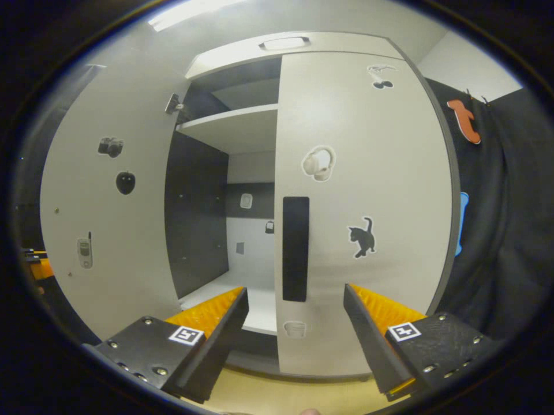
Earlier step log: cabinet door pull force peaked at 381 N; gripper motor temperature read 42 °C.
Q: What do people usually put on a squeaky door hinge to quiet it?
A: Oil or another lubricant
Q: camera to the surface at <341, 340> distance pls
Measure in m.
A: About 0.215m.
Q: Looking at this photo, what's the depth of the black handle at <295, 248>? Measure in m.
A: The camera is 0.198m from the black handle at <295, 248>.
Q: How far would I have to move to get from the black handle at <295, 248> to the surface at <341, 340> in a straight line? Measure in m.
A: They're about 0.219m apart.
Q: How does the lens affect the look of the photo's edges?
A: The wide-angle lens bends the scene, and the corners fade into a dark round border.
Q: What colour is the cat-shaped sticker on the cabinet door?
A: The cat-shaped sticker is black.
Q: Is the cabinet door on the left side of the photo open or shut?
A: Open
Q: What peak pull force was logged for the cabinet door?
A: The logged peak pull force was 381 N.
